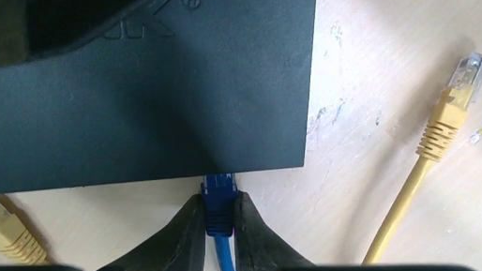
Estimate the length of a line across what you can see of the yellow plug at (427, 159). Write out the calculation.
Real span ≈ 8.7 cm
Edge pixels: (384, 250), (478, 53)
Apparent span = √((478 − 384)² + (250 − 53)²) = 218 px
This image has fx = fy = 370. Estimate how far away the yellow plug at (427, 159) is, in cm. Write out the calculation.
Depth = focal length × real span / apparent span = 370 × 8.7 / 218 = 14.8 cm
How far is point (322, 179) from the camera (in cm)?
16.1
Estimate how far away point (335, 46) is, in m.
0.14
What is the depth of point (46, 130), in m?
0.11
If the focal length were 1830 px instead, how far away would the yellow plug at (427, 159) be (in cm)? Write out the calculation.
Depth = focal length × real span / apparent span = 1830 × 8.7 / 218 = 73.0 cm
